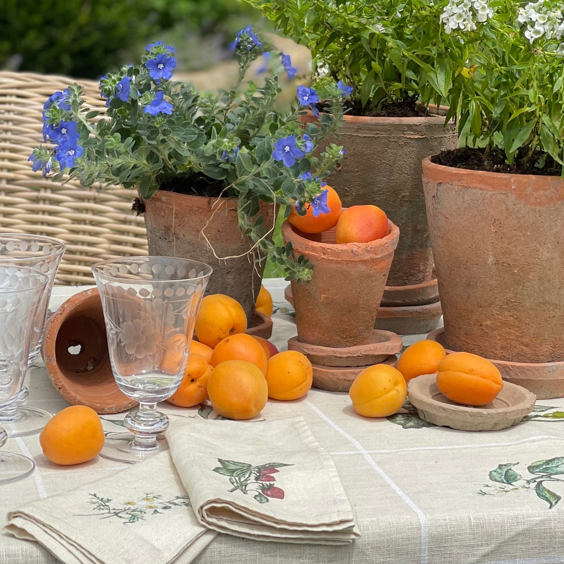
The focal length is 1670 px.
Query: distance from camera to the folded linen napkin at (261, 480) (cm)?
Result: 119.2 cm
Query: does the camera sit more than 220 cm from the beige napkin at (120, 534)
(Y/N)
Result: N
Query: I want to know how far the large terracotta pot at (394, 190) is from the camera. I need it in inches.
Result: 60.8 in
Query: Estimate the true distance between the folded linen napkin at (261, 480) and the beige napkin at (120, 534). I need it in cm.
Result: 11.9 cm
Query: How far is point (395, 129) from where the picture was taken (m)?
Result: 1.527 m
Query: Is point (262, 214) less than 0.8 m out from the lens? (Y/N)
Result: N
